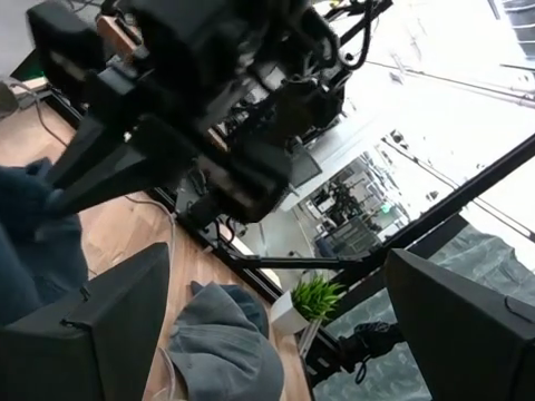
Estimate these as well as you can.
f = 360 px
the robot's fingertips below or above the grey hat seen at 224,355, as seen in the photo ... above
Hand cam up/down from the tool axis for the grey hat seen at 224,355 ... down
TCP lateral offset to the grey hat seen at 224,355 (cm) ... 5.8 left
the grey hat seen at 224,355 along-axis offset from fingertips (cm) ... 28.5
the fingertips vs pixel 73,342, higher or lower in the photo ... higher
